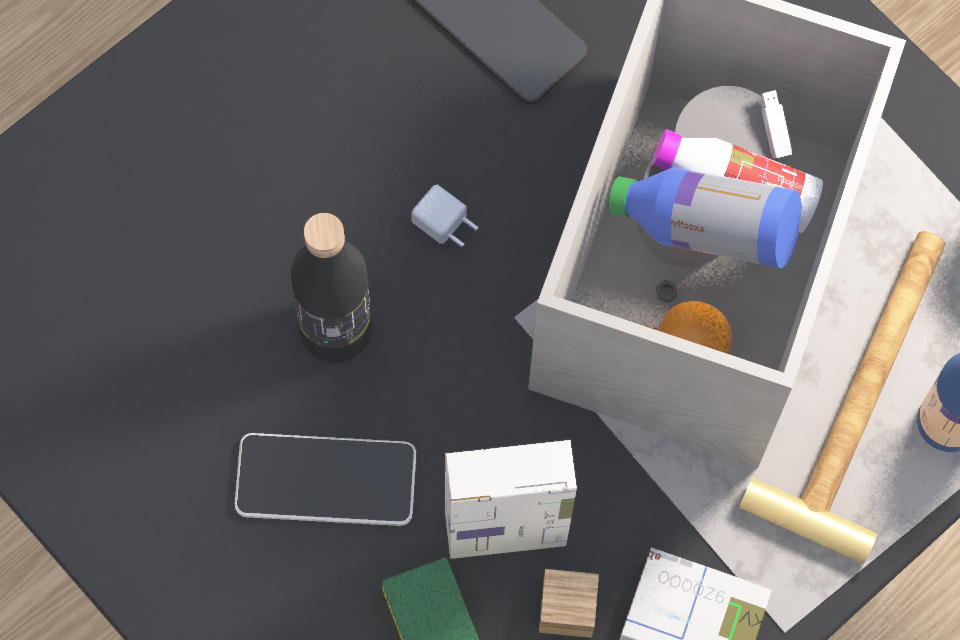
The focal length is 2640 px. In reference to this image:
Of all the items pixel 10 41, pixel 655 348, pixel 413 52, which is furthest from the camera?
pixel 10 41

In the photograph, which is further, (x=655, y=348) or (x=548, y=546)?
(x=548, y=546)

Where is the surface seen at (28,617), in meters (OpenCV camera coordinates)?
(-0.511, 0.337, 2.984)

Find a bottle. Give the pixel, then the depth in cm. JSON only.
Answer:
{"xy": [713, 214], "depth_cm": 201.6}

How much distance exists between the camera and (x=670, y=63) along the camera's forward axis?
2.209 meters

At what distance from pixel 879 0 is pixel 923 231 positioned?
109.0 cm

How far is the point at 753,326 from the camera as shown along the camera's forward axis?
2.200m

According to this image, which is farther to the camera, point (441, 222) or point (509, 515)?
point (441, 222)

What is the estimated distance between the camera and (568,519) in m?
2.059

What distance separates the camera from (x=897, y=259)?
2224 millimetres

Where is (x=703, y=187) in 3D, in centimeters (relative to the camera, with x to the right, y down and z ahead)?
(17.2, -10.2, 202.6)

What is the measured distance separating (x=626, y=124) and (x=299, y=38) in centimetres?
31.9

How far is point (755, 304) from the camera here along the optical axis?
7.239 ft

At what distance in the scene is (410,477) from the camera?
7.058 ft

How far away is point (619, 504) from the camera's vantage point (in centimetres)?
215.5

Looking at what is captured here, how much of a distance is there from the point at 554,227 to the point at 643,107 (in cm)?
13.3

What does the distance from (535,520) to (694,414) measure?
0.157 m

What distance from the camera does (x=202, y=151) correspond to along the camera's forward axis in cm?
224.9
